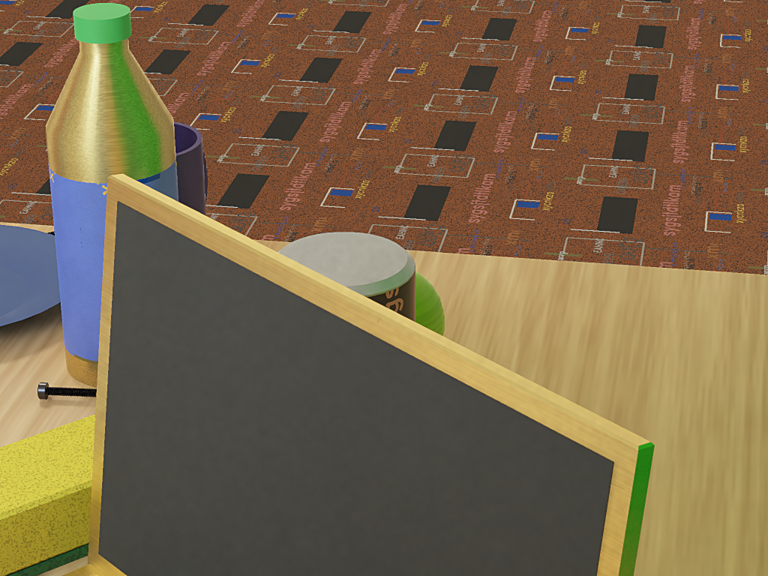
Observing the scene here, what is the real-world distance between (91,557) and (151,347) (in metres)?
0.126

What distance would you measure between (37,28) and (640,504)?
4.106 meters

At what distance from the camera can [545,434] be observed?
65.4 cm

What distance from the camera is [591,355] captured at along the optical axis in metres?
1.112

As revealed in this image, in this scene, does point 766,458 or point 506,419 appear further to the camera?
point 766,458

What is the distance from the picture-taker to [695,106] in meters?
4.064

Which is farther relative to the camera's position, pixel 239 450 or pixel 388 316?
pixel 239 450

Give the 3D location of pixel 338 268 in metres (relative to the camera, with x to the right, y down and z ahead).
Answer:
(-0.023, -0.009, 0.960)

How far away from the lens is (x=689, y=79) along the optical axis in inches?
166.08

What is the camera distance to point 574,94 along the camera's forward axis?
414.1cm

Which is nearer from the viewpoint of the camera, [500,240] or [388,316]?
[388,316]

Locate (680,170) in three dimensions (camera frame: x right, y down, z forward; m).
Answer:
(0.574, -0.227, 3.743)

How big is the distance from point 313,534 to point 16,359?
0.399m

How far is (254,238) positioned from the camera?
11.368 feet

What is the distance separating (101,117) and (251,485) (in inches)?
11.78

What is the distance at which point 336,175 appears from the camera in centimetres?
373.6

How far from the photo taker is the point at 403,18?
4.632 meters
